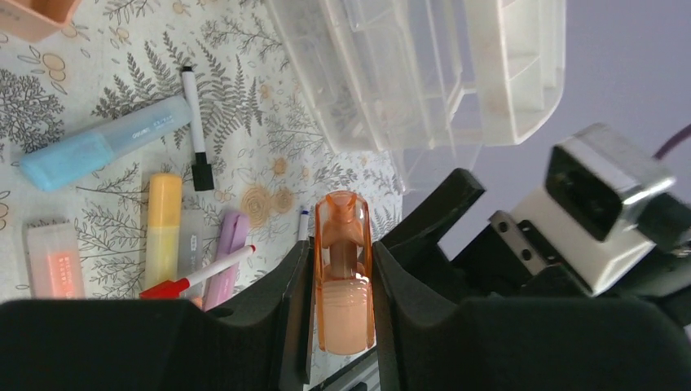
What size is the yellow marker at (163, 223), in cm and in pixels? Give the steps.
Actual size ≈ 8.3 cm
Endpoints: (160, 283), (166, 174)
Size in pixels = √((166 - 160)² + (283 - 174)²) = 109 px
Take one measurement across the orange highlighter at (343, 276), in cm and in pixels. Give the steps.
Actual size ≈ 6.2 cm
Endpoints: (340, 191), (346, 354)
Size in pixels = √((346 - 340)² + (354 - 191)²) = 163 px
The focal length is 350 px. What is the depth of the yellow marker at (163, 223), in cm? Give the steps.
Depth = focal length · actual size / size in pixels = 350 · 8.3 / 109 = 26.7 cm
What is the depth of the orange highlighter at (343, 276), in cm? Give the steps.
Depth = focal length · actual size / size in pixels = 350 · 6.2 / 163 = 13.3 cm
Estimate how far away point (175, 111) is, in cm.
27.3
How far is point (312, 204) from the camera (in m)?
0.445
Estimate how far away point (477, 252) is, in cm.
22.2
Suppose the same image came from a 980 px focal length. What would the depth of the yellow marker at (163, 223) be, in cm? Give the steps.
Depth = focal length · actual size / size in pixels = 980 · 8.3 / 109 = 74.6 cm
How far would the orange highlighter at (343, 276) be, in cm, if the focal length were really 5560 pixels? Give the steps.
Depth = focal length · actual size / size in pixels = 5560 · 6.2 / 163 = 211.5 cm
